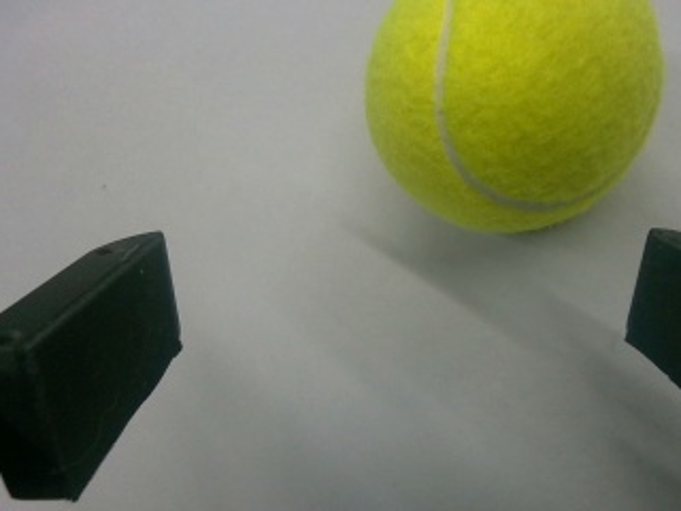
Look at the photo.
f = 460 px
Checking: how far is the surface at (x=186, y=220) from my camera right now in centimetres? Leave out the unit. -> 16.8
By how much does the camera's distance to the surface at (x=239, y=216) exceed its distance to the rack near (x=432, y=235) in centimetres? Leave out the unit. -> Rack not found
Locate a ball and estimate the distance from the camera (centimetres). -> (x=511, y=105), 8.0 cm
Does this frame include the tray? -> Nope
